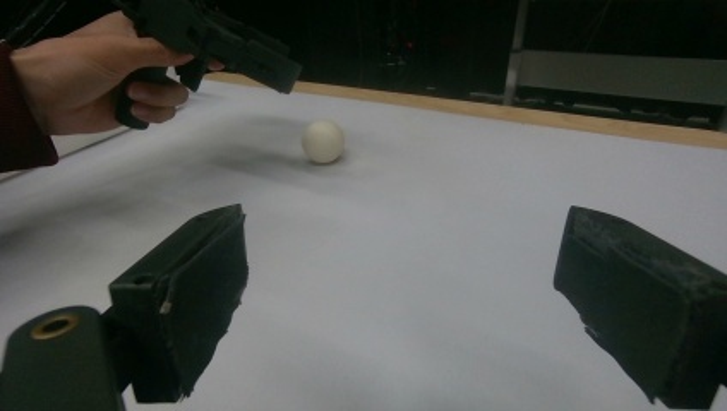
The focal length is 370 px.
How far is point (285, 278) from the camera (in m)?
0.230
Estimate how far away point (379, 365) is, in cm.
17.9
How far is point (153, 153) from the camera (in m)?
0.390
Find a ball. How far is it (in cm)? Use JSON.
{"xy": [323, 141], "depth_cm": 32.7}
